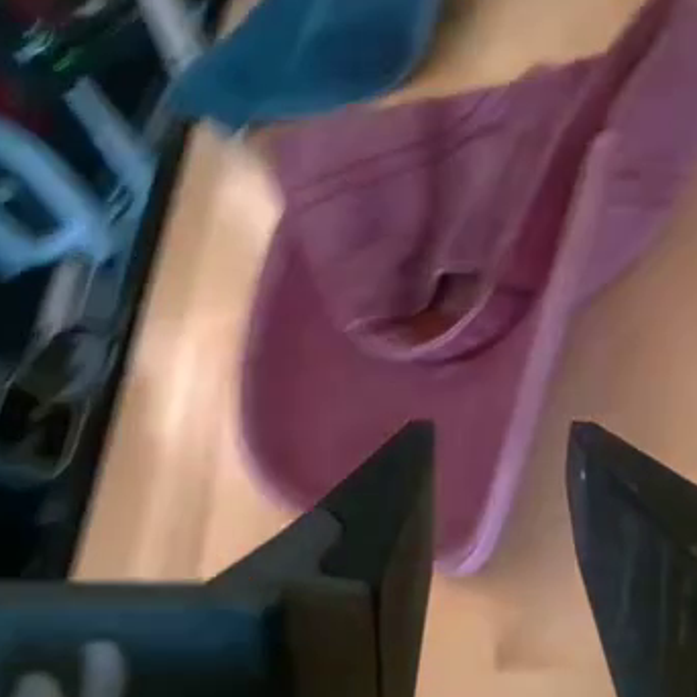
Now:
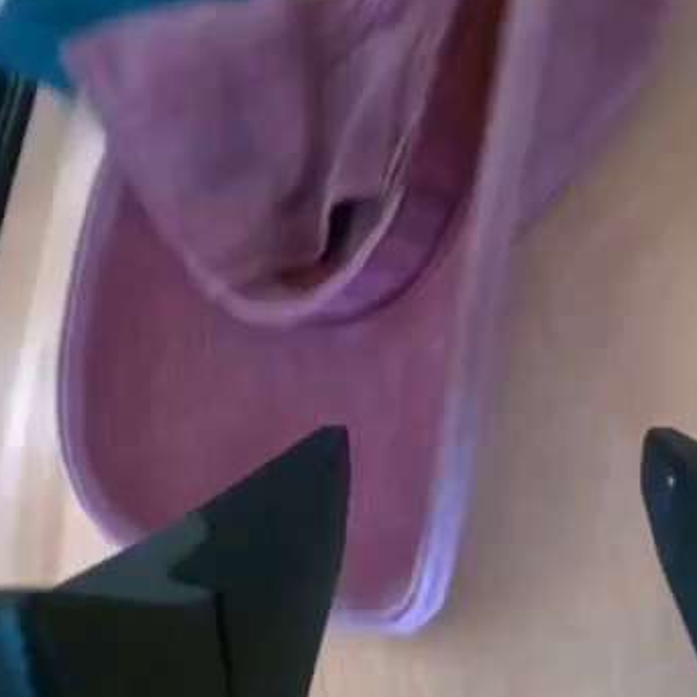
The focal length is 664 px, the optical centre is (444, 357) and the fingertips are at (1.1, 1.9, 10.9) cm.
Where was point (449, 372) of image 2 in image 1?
[512, 413]
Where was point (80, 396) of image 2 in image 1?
[250, 400]
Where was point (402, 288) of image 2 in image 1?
[484, 345]
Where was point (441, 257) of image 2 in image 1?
[514, 328]
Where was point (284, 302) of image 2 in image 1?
[397, 346]
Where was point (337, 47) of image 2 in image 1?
[450, 143]
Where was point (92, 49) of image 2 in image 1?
[281, 145]
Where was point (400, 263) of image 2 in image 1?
[486, 328]
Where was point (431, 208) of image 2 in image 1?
[512, 293]
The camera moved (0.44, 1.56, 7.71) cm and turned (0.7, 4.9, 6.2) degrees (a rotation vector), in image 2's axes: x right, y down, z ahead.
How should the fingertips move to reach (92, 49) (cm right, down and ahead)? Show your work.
In image 1: (281, 145)
Lens distortion: small
With the camera's turn undone = (281, 145) rotated by (-0.7, -4.9, -6.2) degrees = (198, 171)
Disparity in y = 171 - 49 = 122 px
Pixels from centre = 171 - 357 = -186 px
Depth = (focal length × move down - pixels from centre × move ahead) / disparity = (664 × 1.56 - (-186) × 7.71) / 122 = (1035.84 - (-1434.06)) / 122 = 2469.9 / 122 = 20.2 cm
Right of the camera ≈ -10.8 cm
Down from the camera ≈ -9.5 cm
Offset = (right, down, depth) - fingertips = (-10.8, -9.5, 20.2) - (1.1, 1.9, 10.9) = (-11.9, -11.4, 9.3) cm
Would closing now pinch that exact spot? no
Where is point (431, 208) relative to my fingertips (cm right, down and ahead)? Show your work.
In image 1: (512, 293)
Lens distortion: small
With the camera's turn undone = (512, 293) rotated by (-0.7, -4.9, -6.2) degrees = (448, 298)
Disparity in y = 298 - 208 = 90 px
Pixels from centre = 298 - 357 = -59 px
Depth = (focal length × move down - pixels from centre × move ahead) / disparity = (664 × 1.56 - (-59) × 7.71) / 90 = (1035.84 - (-454.89)) / 90 = 1490.73 / 90 = 16.6 cm
Right of the camera = (x - centre x) × depth / focal length = (431 - 444) × 16.6 / 664 = -0.3 cm
Down from the camera = (y - centre y) × depth / focal length = (208 - 357) × 16.6 / 664 = -3.7 cm
Offset = (right, down, depth) - fingertips = (-0.3, -3.7, 16.6) - (1.1, 1.9, 10.9) = (-1.4, -5.6, 5.7) cm
Would closing now pinch that exact spot? no
